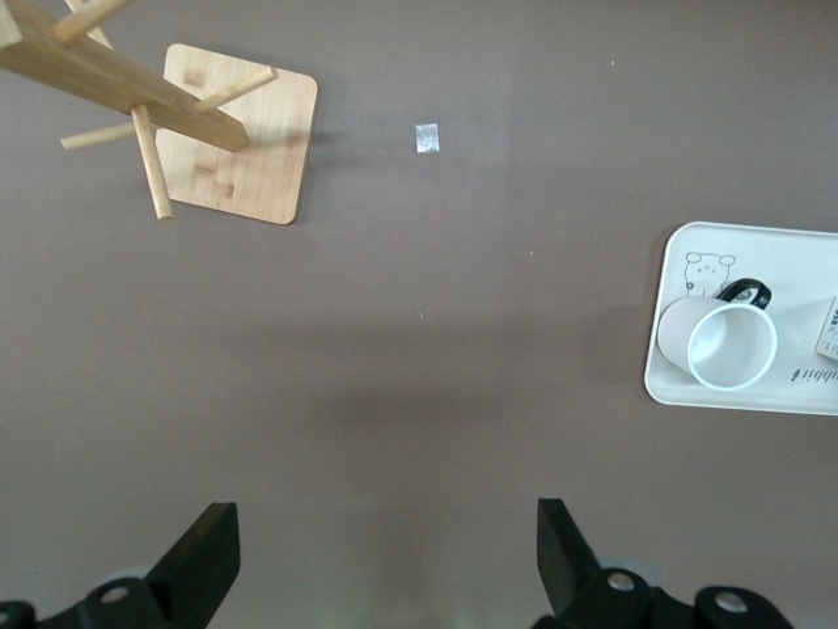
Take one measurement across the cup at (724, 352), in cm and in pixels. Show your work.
Physical size ≈ 10.6 cm
Opposite edges: (707, 298), (737, 390)
Apparent size = √((737 − 707)² + (390 − 298)²) = 97 px
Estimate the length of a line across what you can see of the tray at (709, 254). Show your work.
Physical size ≈ 22.0 cm
Opposite edges: (740, 408), (752, 227)
Apparent size = √((752 − 740)² + (408 − 227)²) = 181 px
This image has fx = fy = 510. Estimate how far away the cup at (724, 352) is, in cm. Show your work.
Depth = focal length × physical size / apparent size = 510 × 10.6 / 97 = 55.7 cm
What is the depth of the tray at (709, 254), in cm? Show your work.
Depth = focal length × physical size / apparent size = 510 × 22.0 / 181 = 62.0 cm
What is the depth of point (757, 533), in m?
0.662
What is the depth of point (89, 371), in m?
0.604
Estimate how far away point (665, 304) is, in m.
0.601
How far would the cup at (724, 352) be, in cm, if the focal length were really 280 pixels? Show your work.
Depth = focal length × physical size / apparent size = 280 × 10.6 / 97 = 30.6 cm
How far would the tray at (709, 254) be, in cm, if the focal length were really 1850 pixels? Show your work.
Depth = focal length × physical size / apparent size = 1850 × 22.0 / 181 = 224.9 cm
